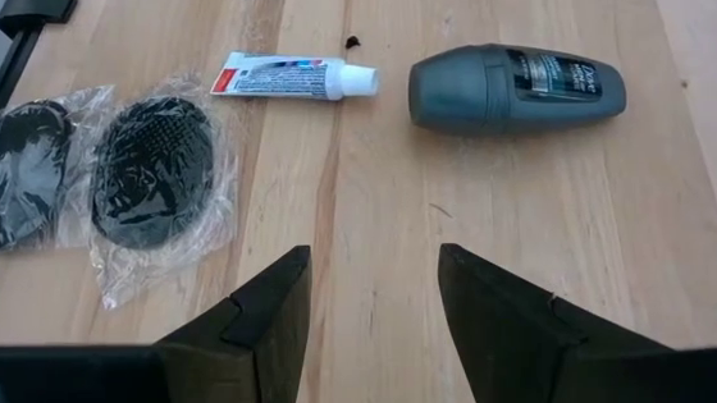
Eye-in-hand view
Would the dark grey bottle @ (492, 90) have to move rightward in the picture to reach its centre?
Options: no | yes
no
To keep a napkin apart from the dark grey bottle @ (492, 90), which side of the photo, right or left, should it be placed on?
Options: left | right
left
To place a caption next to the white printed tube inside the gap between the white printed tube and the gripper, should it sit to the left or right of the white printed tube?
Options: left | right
right
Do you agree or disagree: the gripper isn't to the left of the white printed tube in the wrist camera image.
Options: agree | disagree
agree
